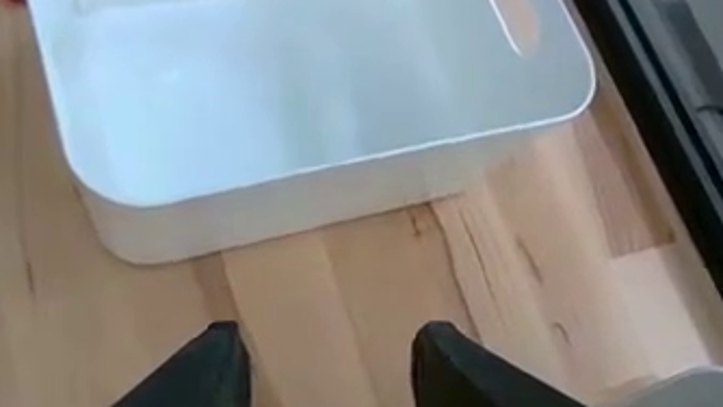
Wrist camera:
[INFO] depth to pixel (351, 208): 295 mm
[INFO] depth to pixel (254, 16): 338 mm
[INFO] depth to pixel (535, 397): 82 mm
[INFO] depth to pixel (343, 260): 306 mm
[INFO] depth to pixel (594, 221): 355 mm
[INFO] depth to pixel (600, 247): 350 mm
[INFO] camera-to-pixel (711, 111) distance: 1688 mm
[INFO] true distance pixel (600, 247) to pixel (351, 208): 131 mm
